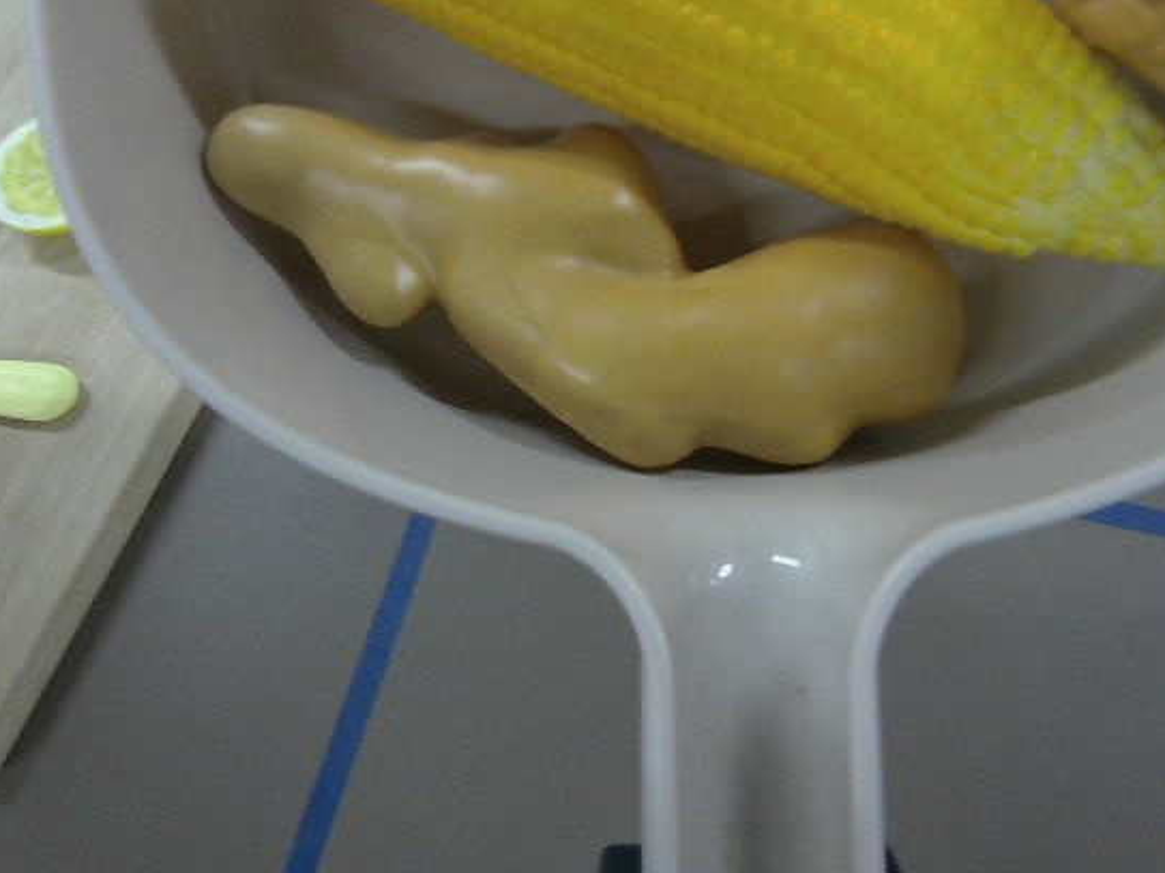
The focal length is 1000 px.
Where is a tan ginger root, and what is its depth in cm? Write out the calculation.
Position in the image: (792, 346)
Edges: (207, 153), (935, 404)
Span in pixels = √((935 - 207)² + (404 - 153)²) = 770 px
Real span ≈ 13.2 cm
Depth = focal length × real span / span in pixels = 1000 × 13.2 / 770 = 17.1 cm
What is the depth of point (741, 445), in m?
0.164
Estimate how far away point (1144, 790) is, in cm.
31.0
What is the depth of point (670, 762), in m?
0.121
